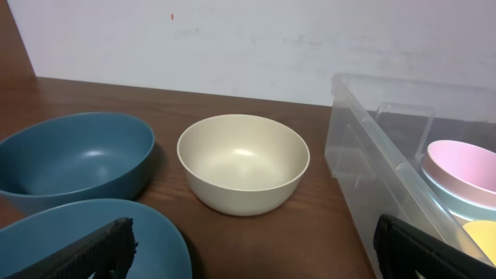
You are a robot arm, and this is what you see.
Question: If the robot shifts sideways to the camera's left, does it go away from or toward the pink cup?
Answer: Away from

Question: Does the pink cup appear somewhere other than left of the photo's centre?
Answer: Yes

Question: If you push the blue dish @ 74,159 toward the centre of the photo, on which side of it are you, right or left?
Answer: Left

